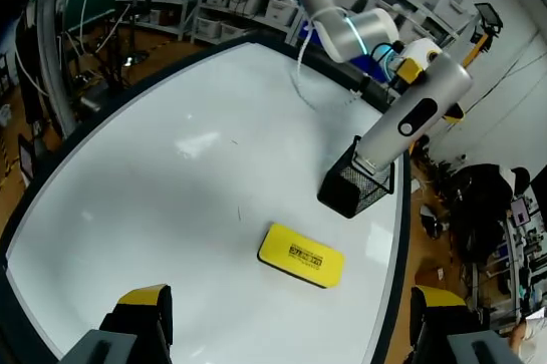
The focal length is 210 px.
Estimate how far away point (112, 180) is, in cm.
22.4
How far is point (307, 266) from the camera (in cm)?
25.0
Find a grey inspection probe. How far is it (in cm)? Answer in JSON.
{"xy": [411, 123], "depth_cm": 19.6}
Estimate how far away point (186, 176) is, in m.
0.274
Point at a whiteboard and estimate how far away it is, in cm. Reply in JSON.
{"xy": [166, 185], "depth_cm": 25.6}
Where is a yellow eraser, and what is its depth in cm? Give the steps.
Pixel: (302, 255)
Edge pixels: (294, 276), (311, 239)
Apparent size = √((311 - 294)² + (276 - 239)²) = 41 px
Actual size ≈ 5.2 cm
Distance = focal length × actual size / apparent size = 210 × 5.2 / 41 = 26.6 cm
